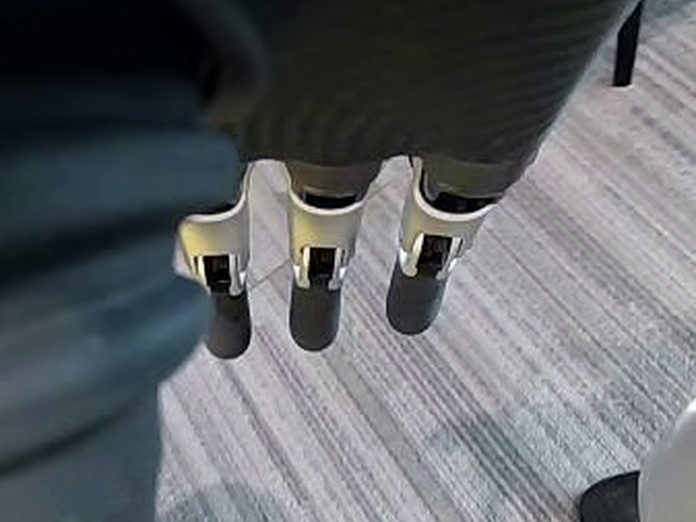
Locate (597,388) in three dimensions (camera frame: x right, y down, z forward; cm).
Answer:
(22.0, 11.5, 56.5)

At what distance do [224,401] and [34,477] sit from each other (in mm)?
638

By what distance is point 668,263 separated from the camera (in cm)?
60.3

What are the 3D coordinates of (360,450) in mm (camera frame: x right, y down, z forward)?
(13, 186, 594)

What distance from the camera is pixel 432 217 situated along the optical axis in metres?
0.149

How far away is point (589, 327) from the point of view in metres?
0.594

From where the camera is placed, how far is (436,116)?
7.8 centimetres

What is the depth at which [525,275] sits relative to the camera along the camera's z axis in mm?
634

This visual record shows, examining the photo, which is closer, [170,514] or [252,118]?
[252,118]

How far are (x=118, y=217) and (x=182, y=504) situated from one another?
0.647 meters

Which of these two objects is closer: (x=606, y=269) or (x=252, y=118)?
(x=252, y=118)

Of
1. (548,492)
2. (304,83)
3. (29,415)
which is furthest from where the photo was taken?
(548,492)

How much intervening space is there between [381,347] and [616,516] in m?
0.260

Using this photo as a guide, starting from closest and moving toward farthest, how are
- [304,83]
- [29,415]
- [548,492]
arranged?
[29,415] < [304,83] < [548,492]

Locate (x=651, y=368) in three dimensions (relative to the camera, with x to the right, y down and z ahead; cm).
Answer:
(26.2, 9.5, 56.2)

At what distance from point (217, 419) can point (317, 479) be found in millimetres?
135

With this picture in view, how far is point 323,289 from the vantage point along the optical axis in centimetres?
17.4

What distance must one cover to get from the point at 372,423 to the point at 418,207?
48.6cm

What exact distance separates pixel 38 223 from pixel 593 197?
2.176ft

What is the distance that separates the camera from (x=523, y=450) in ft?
1.823

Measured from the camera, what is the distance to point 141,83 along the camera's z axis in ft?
0.167

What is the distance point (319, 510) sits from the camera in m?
0.577
